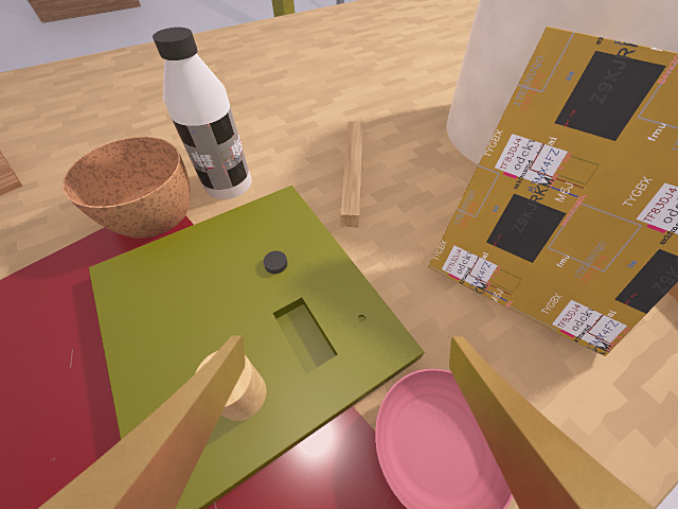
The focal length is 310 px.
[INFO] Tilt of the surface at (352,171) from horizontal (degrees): 0
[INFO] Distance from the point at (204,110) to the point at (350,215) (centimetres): 16
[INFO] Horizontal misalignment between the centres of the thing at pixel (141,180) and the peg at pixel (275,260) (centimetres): 17
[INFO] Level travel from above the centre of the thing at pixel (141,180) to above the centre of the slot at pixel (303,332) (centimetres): 23
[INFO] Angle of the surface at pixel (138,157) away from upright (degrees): 8
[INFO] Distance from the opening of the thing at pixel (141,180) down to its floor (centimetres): 5
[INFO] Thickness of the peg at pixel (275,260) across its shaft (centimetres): 2
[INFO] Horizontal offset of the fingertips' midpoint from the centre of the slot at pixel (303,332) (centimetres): 5
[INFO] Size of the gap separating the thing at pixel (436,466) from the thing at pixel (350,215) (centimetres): 16
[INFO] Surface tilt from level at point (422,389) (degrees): 40
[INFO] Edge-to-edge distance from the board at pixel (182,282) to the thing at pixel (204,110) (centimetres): 3
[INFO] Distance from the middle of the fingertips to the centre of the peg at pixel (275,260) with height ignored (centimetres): 13
